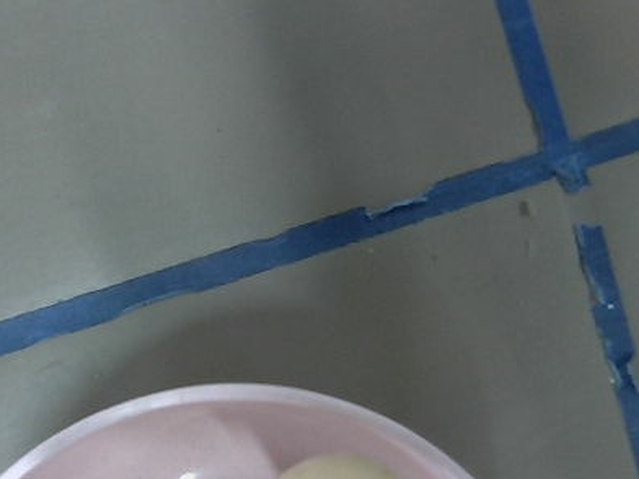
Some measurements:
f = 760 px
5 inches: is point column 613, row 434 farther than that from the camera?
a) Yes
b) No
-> a) Yes
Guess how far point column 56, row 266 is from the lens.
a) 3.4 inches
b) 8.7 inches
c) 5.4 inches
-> b) 8.7 inches
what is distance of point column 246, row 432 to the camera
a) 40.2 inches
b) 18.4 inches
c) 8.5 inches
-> c) 8.5 inches
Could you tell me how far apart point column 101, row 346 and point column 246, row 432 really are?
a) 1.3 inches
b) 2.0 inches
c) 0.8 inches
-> b) 2.0 inches
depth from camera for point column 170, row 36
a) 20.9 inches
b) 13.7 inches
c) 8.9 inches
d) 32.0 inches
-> c) 8.9 inches
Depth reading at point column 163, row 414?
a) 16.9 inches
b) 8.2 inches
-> b) 8.2 inches
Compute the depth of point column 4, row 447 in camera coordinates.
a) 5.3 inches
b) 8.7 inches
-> b) 8.7 inches
